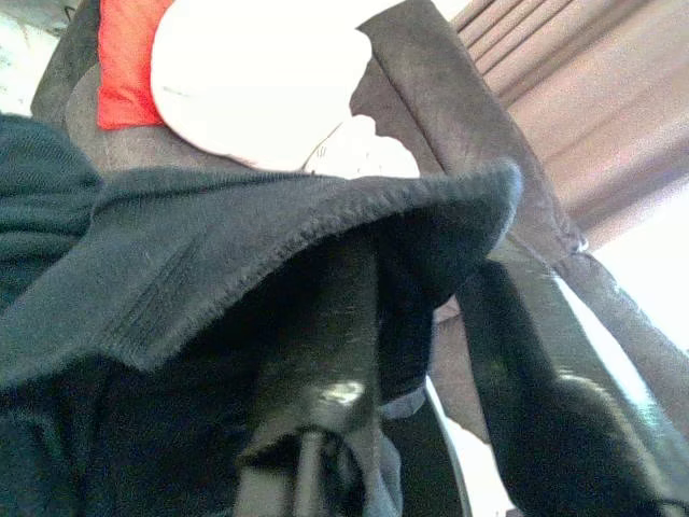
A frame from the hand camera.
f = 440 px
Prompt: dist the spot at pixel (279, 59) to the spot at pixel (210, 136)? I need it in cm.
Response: Approximately 17.3 cm.

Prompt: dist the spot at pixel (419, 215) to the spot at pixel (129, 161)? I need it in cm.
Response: Approximately 76.7 cm.

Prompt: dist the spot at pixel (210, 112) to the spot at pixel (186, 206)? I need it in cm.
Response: Approximately 66.4 cm.

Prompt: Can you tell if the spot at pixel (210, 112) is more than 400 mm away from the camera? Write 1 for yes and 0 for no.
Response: 1

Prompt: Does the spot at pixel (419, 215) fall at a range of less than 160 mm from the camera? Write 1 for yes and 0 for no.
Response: 1

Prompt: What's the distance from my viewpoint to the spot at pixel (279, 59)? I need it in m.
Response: Approximately 0.730 m.

